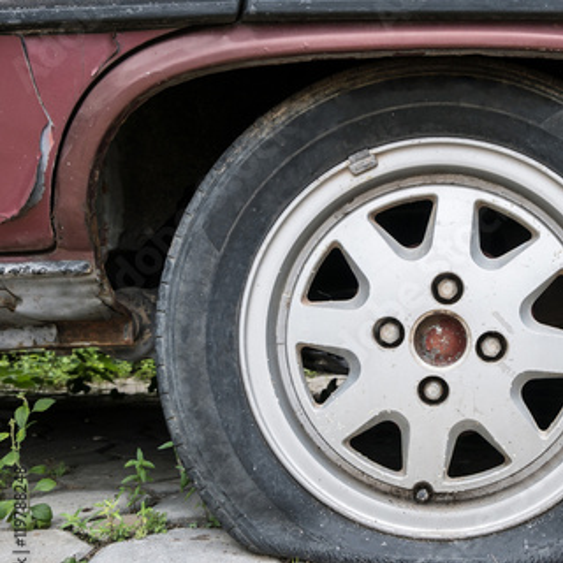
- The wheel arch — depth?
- about 1187 millimetres
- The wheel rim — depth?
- about 1173 millimetres
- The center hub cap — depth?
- about 1173 millimetres
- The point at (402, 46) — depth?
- about 1117 millimetres
